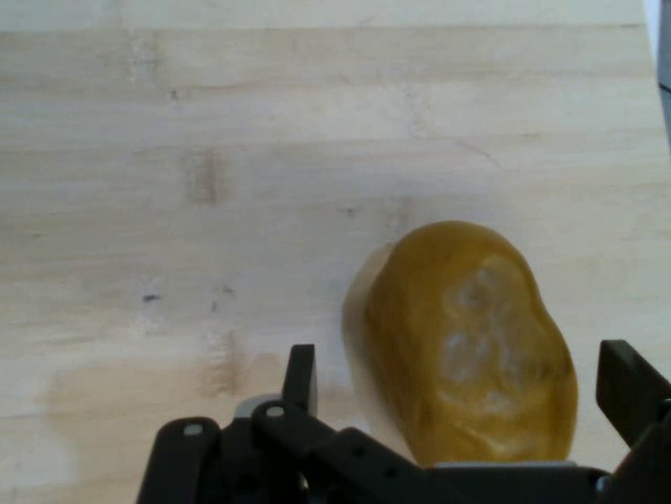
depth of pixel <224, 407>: 0.23 m
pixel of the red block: Red block not visible
